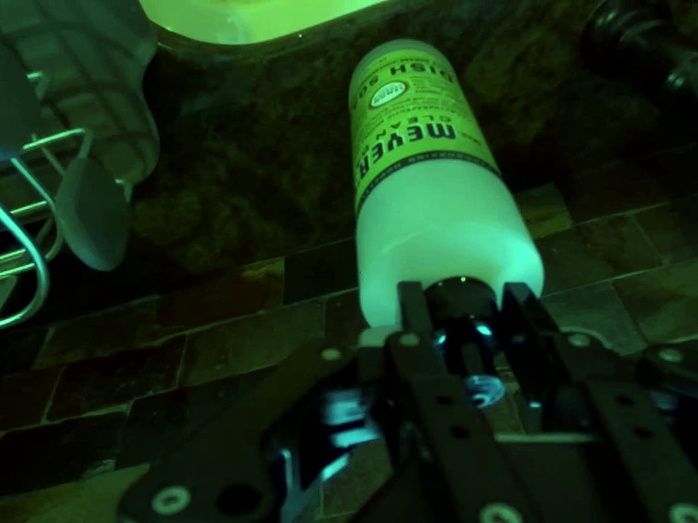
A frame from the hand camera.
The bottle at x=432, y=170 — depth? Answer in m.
0.185
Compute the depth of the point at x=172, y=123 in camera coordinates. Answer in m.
0.325
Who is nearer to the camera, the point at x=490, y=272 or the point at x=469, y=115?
point at x=490, y=272
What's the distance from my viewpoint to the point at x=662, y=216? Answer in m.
0.313
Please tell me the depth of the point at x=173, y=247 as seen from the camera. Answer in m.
0.390
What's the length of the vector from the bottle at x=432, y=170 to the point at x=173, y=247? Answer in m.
0.259
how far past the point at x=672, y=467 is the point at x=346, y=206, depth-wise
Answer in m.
0.294
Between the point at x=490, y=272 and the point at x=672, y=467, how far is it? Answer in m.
0.095
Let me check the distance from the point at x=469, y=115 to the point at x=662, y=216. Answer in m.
0.163
